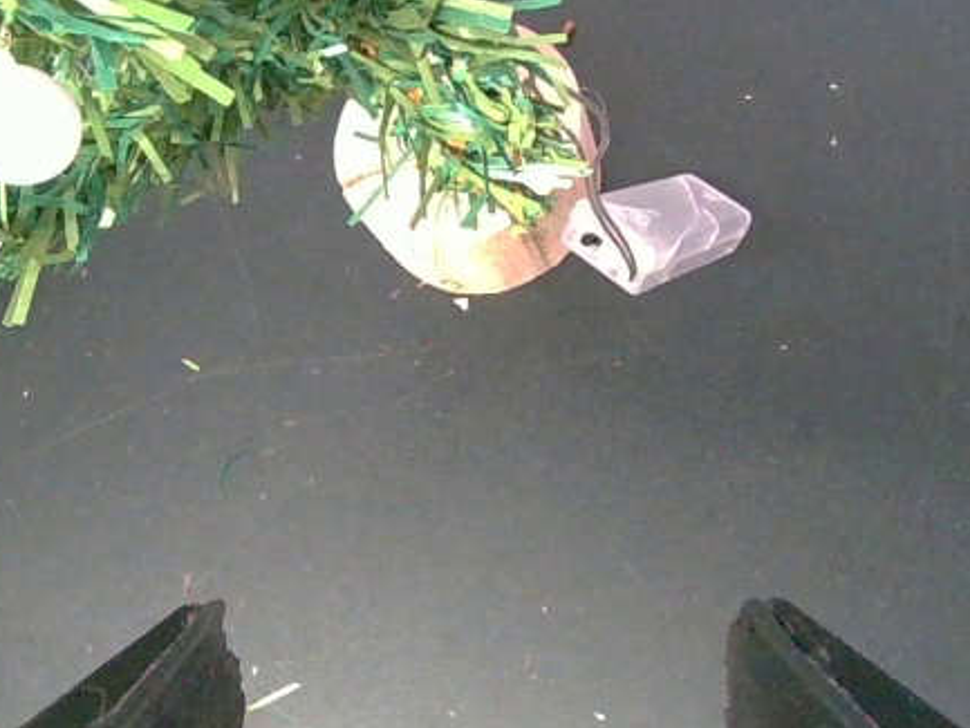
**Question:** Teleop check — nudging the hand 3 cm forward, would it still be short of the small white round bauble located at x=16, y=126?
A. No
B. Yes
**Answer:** B

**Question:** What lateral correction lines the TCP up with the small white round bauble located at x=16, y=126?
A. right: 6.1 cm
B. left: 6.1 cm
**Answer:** B

